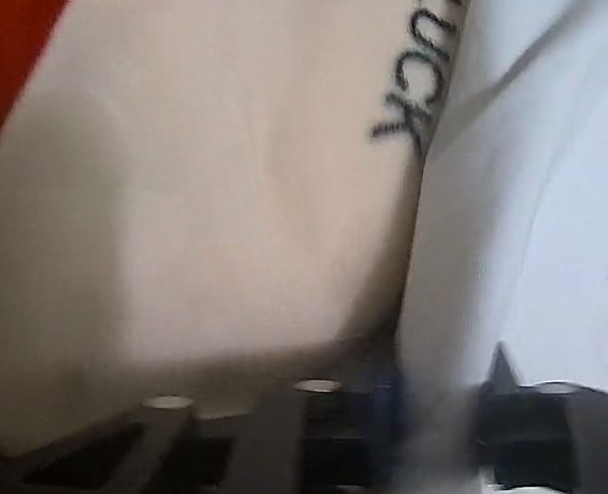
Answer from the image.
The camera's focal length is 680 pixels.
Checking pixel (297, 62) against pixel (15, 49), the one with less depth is pixel (15, 49).
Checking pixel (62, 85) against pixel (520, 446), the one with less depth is pixel (520, 446).
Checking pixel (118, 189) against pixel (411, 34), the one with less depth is pixel (118, 189).
